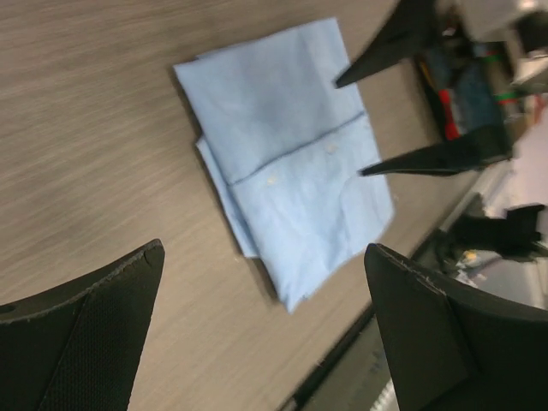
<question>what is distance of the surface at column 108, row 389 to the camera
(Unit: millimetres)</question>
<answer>98</answer>
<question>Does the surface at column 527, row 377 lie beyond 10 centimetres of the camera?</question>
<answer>no</answer>
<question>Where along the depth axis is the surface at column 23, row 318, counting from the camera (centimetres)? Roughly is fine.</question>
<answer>7</answer>
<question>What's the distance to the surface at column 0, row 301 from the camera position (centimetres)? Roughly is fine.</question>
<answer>23</answer>
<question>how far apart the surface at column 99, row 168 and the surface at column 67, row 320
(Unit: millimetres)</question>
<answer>213</answer>
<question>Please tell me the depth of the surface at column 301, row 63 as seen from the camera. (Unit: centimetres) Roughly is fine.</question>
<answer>37</answer>
